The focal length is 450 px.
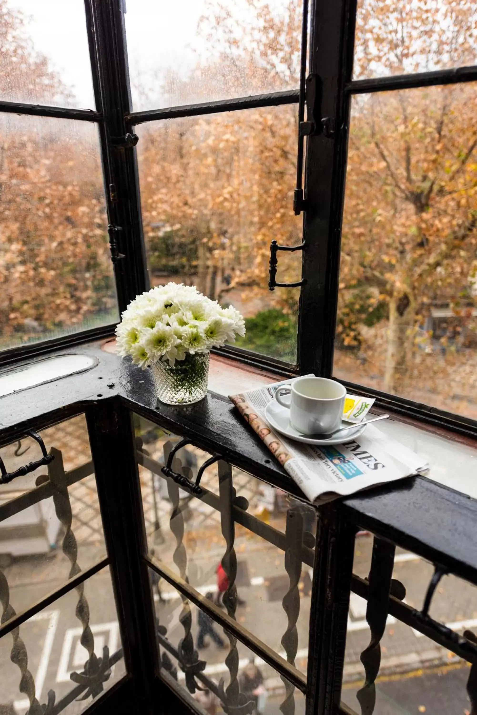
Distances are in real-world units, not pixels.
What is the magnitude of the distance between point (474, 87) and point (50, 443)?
3.97 ft

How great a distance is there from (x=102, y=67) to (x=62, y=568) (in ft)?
4.55

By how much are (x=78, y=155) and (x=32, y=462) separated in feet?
2.78

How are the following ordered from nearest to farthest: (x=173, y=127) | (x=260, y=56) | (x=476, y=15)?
(x=476, y=15) < (x=260, y=56) < (x=173, y=127)

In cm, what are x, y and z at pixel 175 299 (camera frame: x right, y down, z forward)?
(-14, -12, 98)

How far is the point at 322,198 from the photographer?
3.19 ft

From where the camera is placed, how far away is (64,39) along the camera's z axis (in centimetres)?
118

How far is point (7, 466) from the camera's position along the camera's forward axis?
3.65 feet

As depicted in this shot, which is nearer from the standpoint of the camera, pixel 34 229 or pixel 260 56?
pixel 260 56

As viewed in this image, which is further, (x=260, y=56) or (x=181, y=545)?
(x=181, y=545)

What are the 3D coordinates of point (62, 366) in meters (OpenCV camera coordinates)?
(-0.51, 0.03, 1.31)

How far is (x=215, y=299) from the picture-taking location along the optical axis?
1317 mm

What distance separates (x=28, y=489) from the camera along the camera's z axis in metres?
1.18

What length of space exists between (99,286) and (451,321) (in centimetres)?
102

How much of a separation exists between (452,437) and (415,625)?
36cm

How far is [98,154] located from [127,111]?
15cm

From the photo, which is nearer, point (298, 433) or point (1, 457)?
point (298, 433)

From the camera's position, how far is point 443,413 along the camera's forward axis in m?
0.96

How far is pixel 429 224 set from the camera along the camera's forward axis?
2.97ft

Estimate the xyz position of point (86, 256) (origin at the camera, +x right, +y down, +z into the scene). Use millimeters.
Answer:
(-459, -304, 1375)

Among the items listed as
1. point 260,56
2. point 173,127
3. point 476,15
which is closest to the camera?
point 476,15

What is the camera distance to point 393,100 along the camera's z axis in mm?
868

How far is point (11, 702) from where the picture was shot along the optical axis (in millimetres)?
1240
